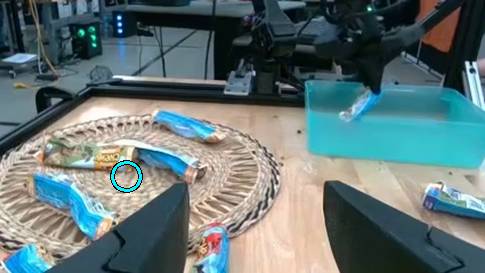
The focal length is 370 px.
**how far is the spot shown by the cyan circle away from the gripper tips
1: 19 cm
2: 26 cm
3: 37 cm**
3: 37 cm

